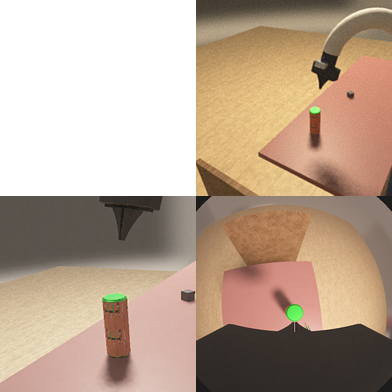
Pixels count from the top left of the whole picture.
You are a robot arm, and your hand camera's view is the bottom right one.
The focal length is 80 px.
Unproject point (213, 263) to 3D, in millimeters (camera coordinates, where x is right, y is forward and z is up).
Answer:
(-1984, 1119, 762)

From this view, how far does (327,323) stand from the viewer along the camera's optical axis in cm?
128.0

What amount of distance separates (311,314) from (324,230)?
266.0cm

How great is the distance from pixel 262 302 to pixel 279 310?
90mm

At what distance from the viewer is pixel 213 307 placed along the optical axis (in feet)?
3.242

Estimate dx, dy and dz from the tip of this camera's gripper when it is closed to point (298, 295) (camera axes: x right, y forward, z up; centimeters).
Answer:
(1.8, 26.7, 3.7)

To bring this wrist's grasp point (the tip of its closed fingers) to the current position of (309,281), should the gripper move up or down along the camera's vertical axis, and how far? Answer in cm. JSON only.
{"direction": "up", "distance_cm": 10.8}

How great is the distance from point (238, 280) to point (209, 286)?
5.643 ft

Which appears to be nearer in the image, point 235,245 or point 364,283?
point 235,245

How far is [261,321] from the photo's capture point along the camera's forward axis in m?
0.330

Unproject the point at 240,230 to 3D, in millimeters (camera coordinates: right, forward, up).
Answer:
(-341, 308, 409)

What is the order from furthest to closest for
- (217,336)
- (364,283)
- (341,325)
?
(364,283) → (341,325) → (217,336)

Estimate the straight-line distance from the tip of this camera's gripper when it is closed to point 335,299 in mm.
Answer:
1504

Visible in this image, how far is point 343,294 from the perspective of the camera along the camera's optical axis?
1443mm

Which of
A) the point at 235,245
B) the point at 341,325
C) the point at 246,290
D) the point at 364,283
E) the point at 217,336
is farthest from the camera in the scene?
the point at 364,283

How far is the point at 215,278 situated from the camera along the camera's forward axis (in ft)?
3.555

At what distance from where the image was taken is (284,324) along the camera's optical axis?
0.344 metres

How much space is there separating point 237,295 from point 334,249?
2.240 metres

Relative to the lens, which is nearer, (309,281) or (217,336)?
(217,336)

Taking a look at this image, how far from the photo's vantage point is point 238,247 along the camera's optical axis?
45.0 cm

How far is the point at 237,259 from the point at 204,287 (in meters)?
1.116

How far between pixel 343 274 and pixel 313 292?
64.11 inches

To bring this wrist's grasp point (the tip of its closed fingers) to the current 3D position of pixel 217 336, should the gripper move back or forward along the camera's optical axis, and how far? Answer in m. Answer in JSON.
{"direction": "back", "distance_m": 0.087}

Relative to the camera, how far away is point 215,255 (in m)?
1.152

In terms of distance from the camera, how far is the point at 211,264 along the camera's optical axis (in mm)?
1101

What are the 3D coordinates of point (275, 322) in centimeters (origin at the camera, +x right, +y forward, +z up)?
(-8.5, 33.9, -12.8)
